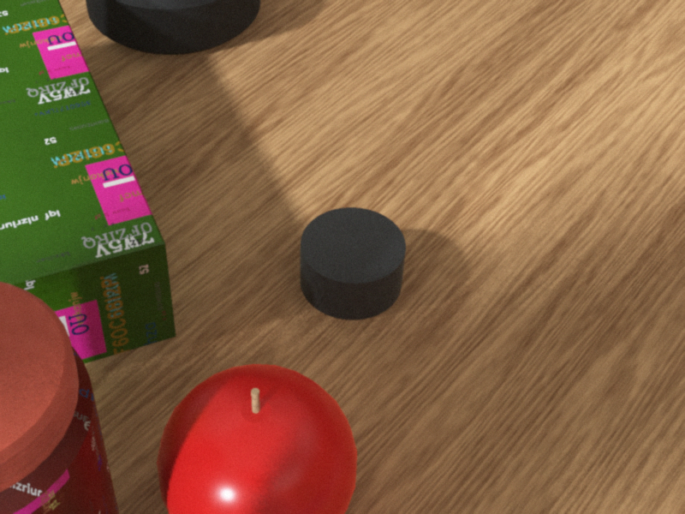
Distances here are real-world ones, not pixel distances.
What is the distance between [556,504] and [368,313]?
0.110 metres

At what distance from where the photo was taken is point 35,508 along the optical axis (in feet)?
0.959

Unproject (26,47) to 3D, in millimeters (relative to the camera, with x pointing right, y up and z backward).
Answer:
(-140, 93, -495)

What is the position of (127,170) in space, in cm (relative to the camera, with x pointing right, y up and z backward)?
(-8.5, 3.4, -44.3)

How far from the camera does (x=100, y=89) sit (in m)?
0.566

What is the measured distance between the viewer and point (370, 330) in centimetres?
46.4

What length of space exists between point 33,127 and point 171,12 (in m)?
0.133

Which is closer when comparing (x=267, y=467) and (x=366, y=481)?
(x=267, y=467)

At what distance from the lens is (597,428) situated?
43.4cm

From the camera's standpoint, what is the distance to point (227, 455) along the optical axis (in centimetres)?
35.1

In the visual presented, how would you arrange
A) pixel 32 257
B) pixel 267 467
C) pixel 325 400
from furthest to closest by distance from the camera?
pixel 32 257 → pixel 325 400 → pixel 267 467

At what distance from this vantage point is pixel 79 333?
432 mm

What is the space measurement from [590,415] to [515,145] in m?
0.160

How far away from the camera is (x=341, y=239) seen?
1.532 ft

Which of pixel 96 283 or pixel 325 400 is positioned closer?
pixel 325 400

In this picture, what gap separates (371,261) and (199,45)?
0.616 feet

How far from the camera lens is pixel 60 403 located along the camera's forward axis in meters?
0.289

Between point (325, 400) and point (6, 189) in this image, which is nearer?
point (325, 400)

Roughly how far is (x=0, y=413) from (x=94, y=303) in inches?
5.60

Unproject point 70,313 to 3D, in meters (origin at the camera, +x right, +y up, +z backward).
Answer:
(-0.103, -0.022, -0.423)

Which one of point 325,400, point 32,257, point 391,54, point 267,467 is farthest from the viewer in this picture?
point 391,54

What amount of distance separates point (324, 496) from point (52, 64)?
9.40 inches

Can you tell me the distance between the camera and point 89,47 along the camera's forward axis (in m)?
0.589
